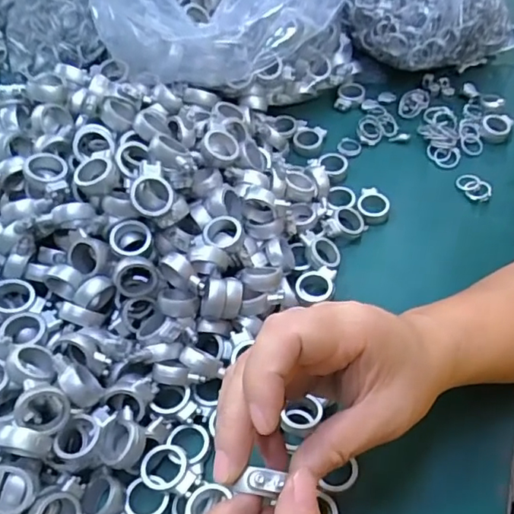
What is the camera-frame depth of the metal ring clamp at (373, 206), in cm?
42.3
